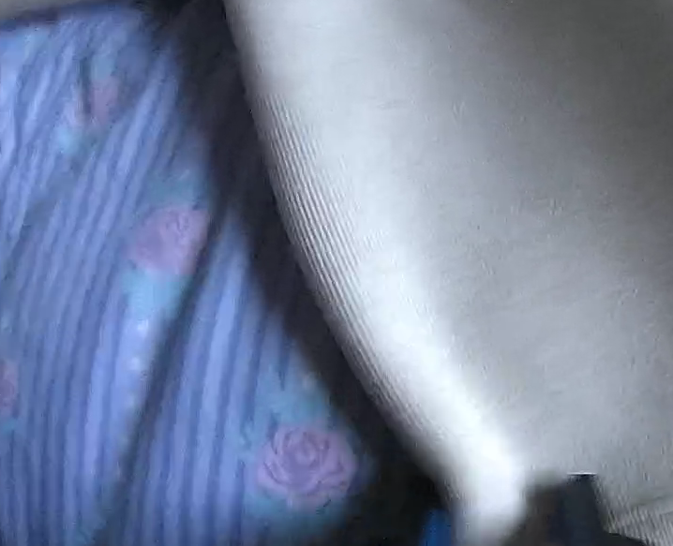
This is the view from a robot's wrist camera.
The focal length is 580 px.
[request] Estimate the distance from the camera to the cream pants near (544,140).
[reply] 0.112 m.
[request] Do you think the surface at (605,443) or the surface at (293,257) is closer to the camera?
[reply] The surface at (605,443).
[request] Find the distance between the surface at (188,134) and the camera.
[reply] 0.149 m.
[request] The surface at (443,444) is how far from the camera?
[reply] 0.102 m.
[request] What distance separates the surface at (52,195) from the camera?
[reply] 0.155 m.
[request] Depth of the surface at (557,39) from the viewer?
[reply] 0.111 m.
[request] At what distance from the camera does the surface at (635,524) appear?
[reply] 0.092 m.
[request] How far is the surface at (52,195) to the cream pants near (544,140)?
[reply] 0.134 m.
